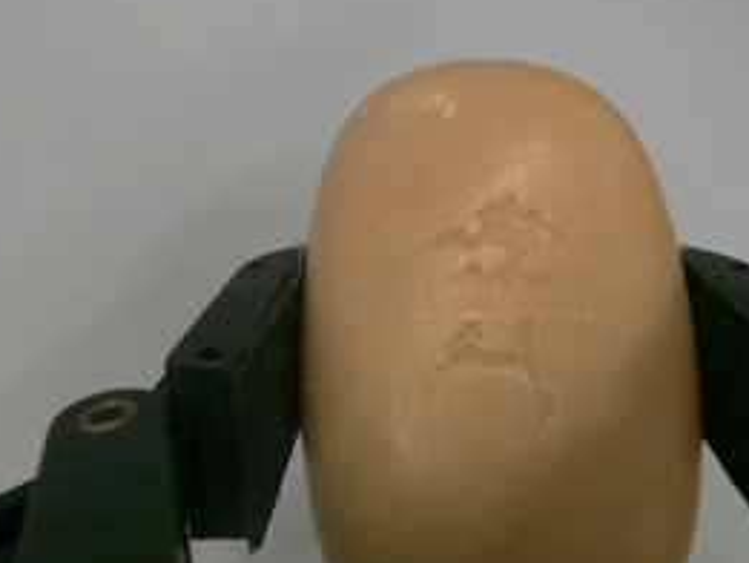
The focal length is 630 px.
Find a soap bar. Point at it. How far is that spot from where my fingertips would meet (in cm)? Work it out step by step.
Where the fingertips would meet: pixel (478, 297), depth ≈ 11.4 cm
Soap bar: pixel (503, 392), depth ≈ 7.3 cm
Forward = object depth - fingertip depth = 7.3 - 11.4 = -4.1 cm
Right of the fingertips ≈ 0.0 cm
Down from the fingertips ≈ 0.8 cm
Total distance = √(forward² + right² + down²) = √((-4.1)² + 0.0² + 0.8²) = 4.2 cm
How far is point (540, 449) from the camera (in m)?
0.071
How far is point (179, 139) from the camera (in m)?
0.196
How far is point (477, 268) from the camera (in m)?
0.077
